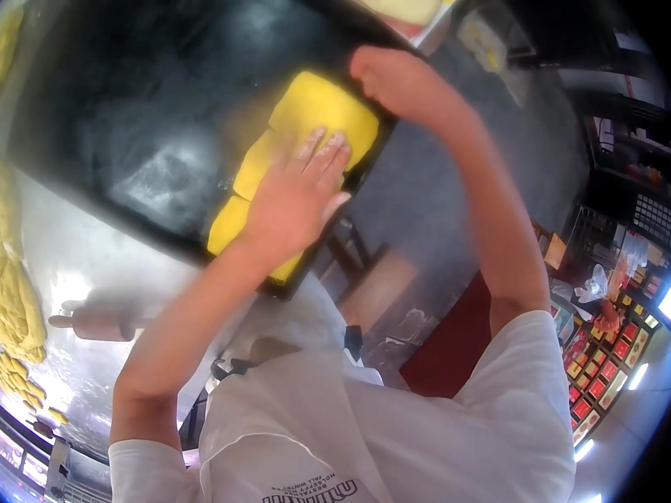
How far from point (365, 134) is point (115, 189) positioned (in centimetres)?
36.4

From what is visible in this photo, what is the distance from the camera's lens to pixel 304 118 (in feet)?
0.970

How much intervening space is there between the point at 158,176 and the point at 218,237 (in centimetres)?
12.1

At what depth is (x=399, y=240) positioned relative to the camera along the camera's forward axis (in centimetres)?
167.6

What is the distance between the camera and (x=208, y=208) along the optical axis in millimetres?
312

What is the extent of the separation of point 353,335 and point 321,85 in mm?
388

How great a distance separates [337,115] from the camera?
0.304 meters

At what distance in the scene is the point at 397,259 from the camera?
69.1cm

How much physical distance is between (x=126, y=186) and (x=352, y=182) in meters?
0.323

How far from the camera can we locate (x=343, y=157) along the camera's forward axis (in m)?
0.315

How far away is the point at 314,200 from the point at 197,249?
18.4 centimetres

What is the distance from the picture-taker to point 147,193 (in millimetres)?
275

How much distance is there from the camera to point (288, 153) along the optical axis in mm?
301

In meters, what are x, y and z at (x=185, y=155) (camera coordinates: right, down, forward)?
(-0.188, -0.124, 0.273)

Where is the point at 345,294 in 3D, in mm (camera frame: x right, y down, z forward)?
(28, 117, 705)

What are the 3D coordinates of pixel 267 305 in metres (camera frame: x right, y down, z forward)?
(-0.131, 0.106, 0.480)

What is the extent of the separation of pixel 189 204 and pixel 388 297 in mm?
590

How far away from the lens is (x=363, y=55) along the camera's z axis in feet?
0.753
